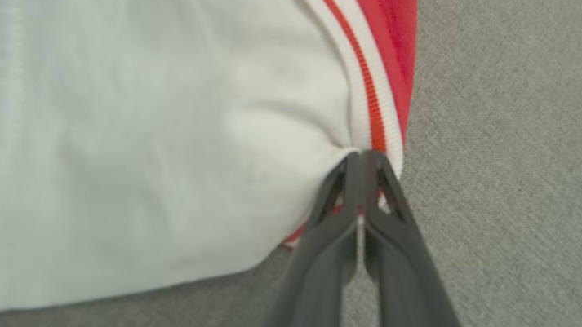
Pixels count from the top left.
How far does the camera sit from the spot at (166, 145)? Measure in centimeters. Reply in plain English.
It's 10.3 cm away.
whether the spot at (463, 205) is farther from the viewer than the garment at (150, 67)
Yes
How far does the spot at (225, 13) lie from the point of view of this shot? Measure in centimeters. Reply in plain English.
It's 10.0 cm away.
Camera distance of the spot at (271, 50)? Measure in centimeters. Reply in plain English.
I'd say 9.9 cm.
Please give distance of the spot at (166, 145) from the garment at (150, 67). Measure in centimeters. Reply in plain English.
2.2 cm
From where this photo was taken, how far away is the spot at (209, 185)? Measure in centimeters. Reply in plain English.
Estimated at 9.9 cm.
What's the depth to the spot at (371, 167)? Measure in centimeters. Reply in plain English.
The spot at (371, 167) sits about 9.1 cm away.
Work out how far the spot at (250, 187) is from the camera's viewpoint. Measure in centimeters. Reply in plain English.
9.6 cm from the camera.
